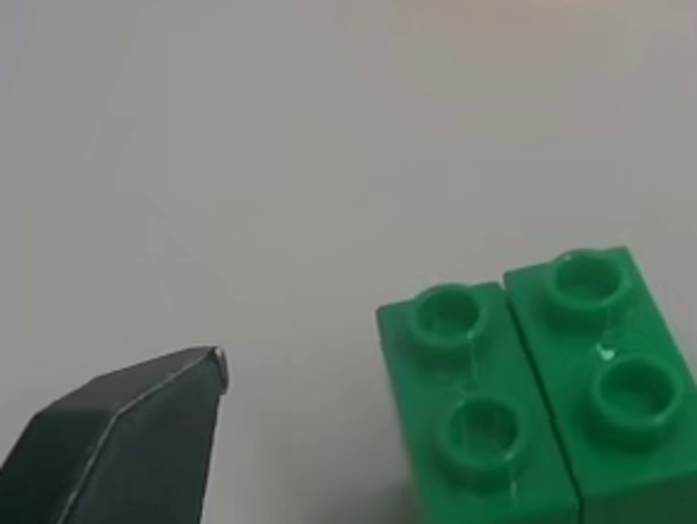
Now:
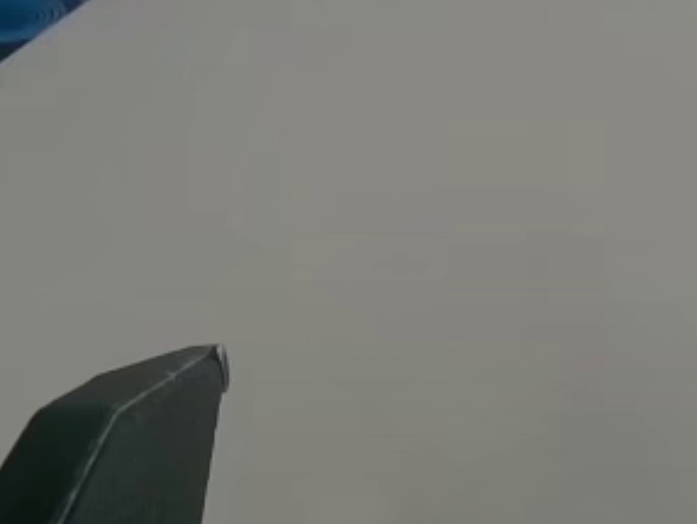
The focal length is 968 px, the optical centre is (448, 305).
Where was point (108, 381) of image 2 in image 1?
on the gripper
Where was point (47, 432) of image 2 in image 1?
on the gripper
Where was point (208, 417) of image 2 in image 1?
on the gripper
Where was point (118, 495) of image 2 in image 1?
on the gripper
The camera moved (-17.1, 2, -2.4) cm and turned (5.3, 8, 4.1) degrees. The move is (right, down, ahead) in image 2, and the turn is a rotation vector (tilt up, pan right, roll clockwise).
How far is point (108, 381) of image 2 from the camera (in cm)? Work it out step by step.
In image 1: it moves with the camera, so can't triangulate
Depth ≈ 8.4 cm
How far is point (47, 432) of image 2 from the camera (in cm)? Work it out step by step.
In image 1: it moves with the camera, so can't triangulate
Depth ≈ 7.3 cm
